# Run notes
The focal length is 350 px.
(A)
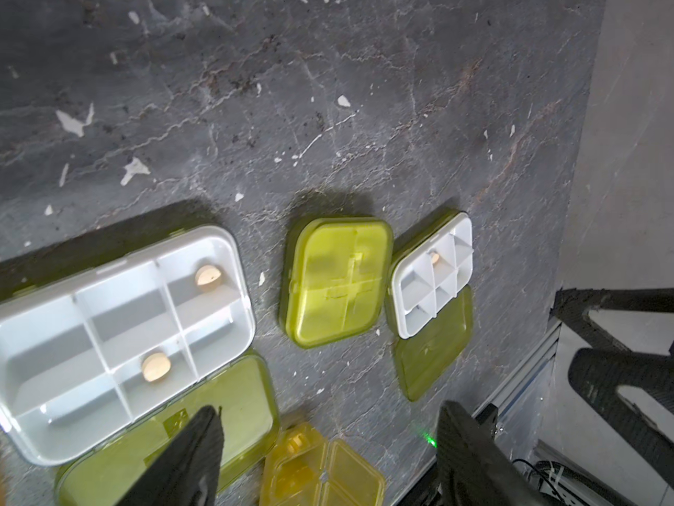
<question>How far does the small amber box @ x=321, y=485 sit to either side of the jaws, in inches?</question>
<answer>0.2 to the left</answer>
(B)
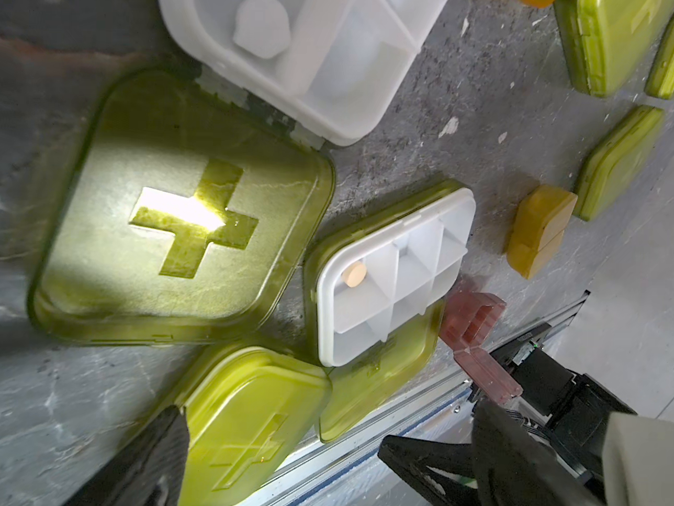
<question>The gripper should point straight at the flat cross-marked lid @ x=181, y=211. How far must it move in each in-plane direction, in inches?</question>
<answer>1.6 to the left, 1.9 up</answer>
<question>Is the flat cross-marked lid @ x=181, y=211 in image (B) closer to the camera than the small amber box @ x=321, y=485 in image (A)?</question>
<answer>yes</answer>
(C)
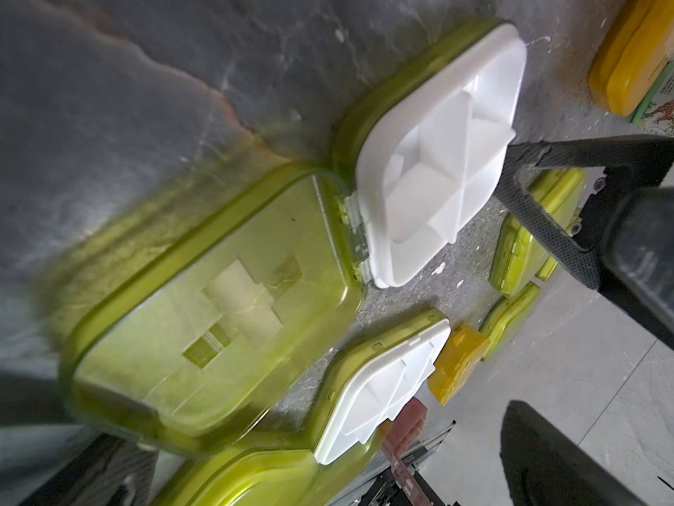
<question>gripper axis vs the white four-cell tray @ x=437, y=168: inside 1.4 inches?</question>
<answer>no</answer>
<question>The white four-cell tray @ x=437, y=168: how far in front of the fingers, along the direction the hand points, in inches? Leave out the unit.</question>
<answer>1.6</answer>
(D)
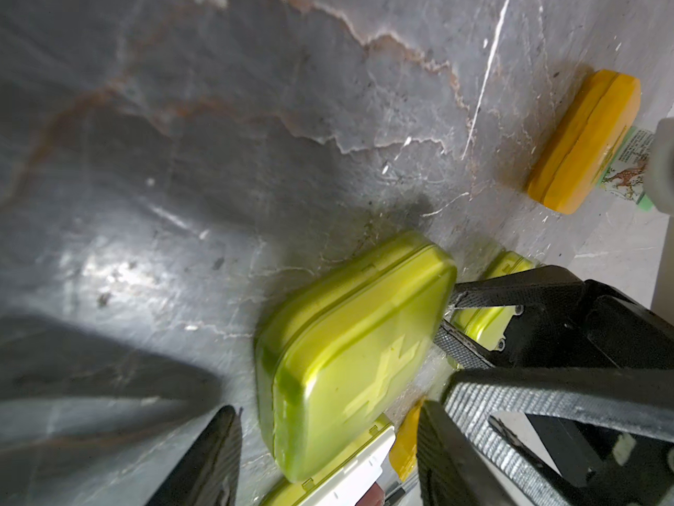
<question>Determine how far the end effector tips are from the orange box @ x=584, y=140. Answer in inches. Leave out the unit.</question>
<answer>7.0</answer>
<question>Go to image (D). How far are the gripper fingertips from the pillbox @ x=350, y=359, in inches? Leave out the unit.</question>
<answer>0.8</answer>
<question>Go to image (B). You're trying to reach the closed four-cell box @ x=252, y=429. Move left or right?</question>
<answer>left</answer>
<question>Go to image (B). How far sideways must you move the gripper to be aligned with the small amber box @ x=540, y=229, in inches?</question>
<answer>5.7 to the right</answer>
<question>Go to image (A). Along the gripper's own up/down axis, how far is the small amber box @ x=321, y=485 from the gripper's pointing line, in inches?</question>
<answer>6.1 down</answer>
